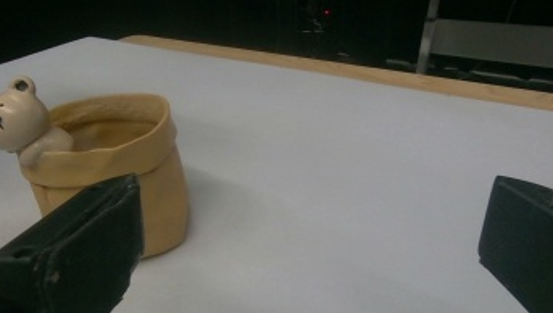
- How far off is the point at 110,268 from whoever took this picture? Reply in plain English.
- Somewhere near 7.0 cm.
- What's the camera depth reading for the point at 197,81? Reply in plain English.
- Looks like 42.7 cm.
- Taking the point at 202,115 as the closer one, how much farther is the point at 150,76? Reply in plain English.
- By about 9.8 cm.
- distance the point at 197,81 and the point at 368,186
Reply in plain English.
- About 26.5 cm.
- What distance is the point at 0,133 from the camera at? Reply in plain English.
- That's 14.4 cm.
